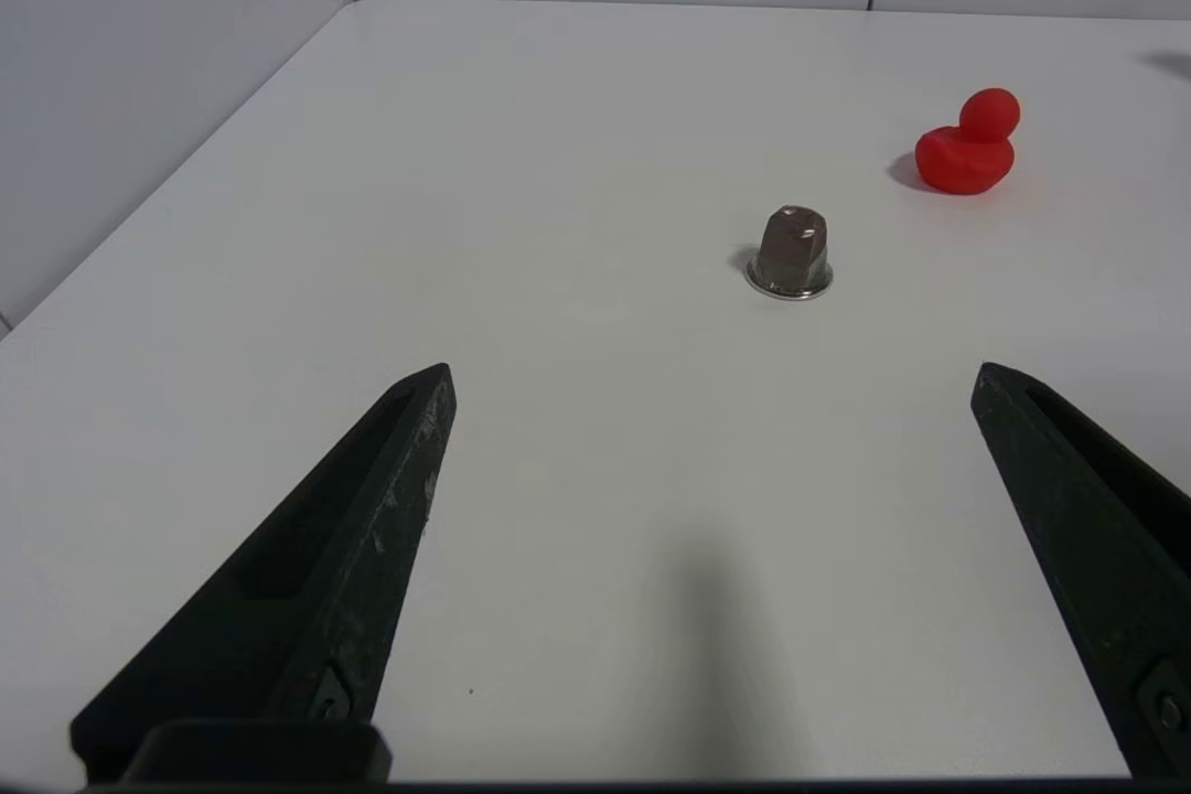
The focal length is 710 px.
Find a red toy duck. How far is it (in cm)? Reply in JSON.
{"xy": [968, 146], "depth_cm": 38.9}
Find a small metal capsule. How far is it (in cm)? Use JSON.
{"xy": [791, 253], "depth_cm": 32.2}
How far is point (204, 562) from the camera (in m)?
0.242
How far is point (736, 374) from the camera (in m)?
0.302
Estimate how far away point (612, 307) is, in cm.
33.3
